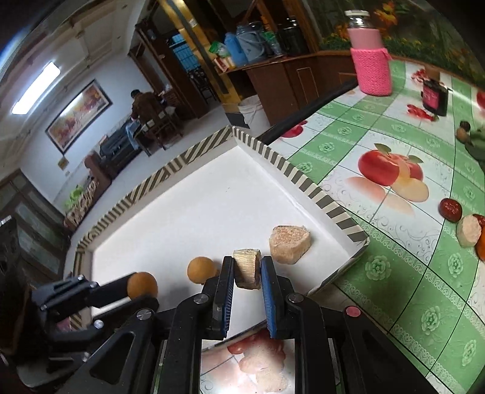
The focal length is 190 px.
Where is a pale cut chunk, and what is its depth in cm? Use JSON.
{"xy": [248, 268], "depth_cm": 11.5}
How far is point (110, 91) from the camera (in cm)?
295.1
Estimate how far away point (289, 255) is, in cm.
13.6
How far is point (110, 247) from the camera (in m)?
0.241
